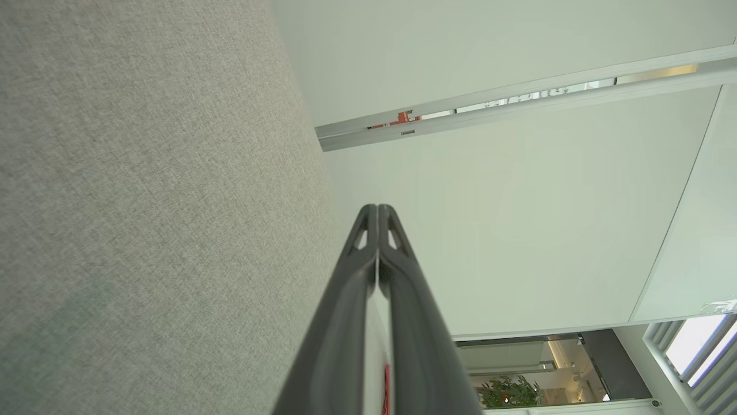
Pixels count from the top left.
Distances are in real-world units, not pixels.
| Distance (the spot at x=234, y=338, the spot at x=526, y=276) | 99.1 cm |
| Distance (the spot at x=367, y=117, the spot at x=73, y=138) | 62.7 cm |
| Distance (the spot at x=132, y=327, the spot at x=264, y=313) | 10.5 cm |
| sensor-to-spot at x=367, y=117 distance | 70.9 cm |
| the spot at x=132, y=327 observed depth | 13.2 cm |
